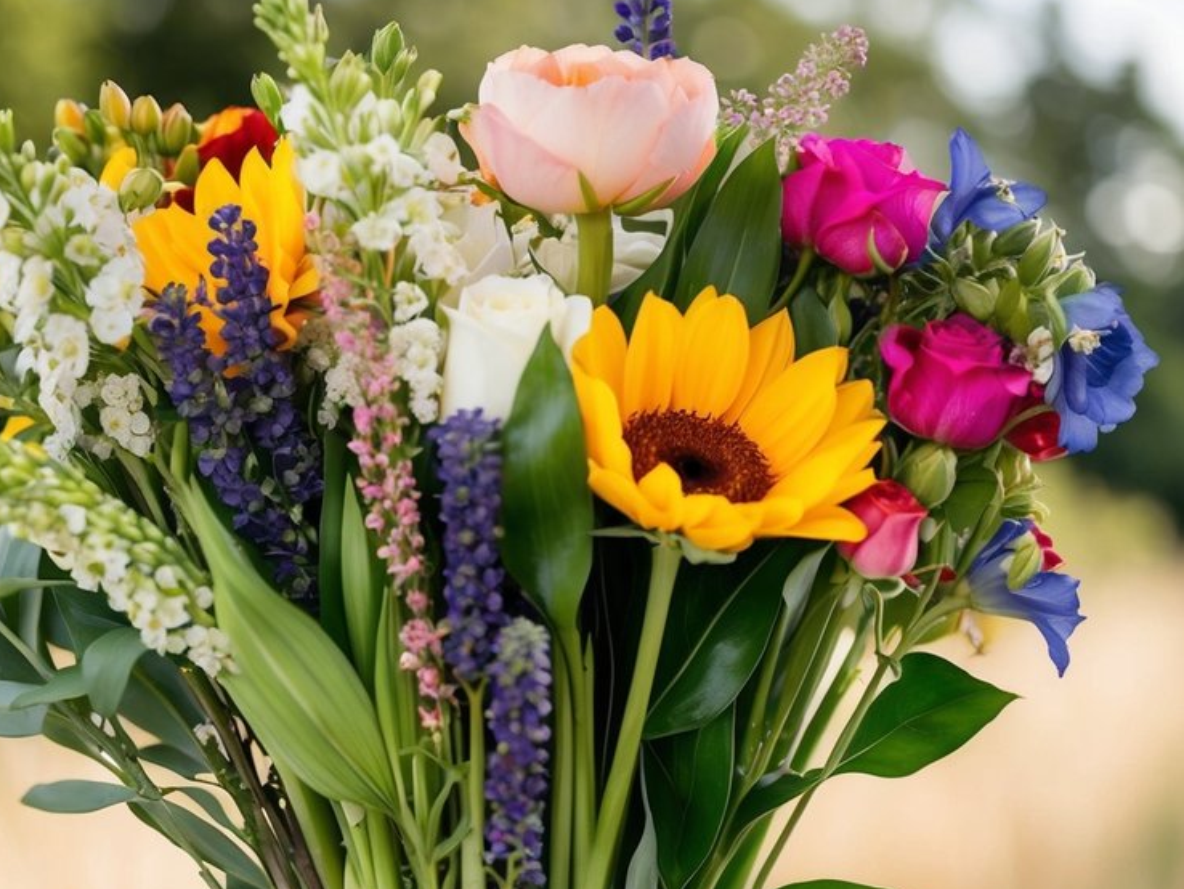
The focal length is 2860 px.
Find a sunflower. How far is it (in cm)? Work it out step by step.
Pixel: (724, 426)
Edges: (571, 368), (873, 480)
Size in pixels = √((873 − 571)² + (480 − 368)²) = 322 px
Physical size ≈ 11.2 cm
Distance from the camera = focal length × physical size / size in pixels = 2860 × 11.2 / 322 = 99.5 cm
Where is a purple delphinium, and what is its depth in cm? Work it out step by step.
Pixel: (243, 403)
Edges: (212, 215), (294, 597)
Size in pixels = √((294 − 212)² + (597 − 215)²) = 391 px
Physical size ≈ 13.6 cm
Distance from the camera = focal length × physical size / size in pixels = 2860 × 13.6 / 391 = 99.5 cm
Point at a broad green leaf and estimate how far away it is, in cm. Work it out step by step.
Pixel: (294, 681)
Edges: (191, 514), (371, 806)
Size in pixels = √((371 − 191)² + (806 − 514)²) = 343 px
Physical size ≈ 11.9 cm
Distance from the camera = focal length × physical size / size in pixels = 2860 × 11.9 / 343 = 99.2 cm
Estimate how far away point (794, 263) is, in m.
1.053
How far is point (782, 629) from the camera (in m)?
1.044
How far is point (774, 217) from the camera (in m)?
1.017
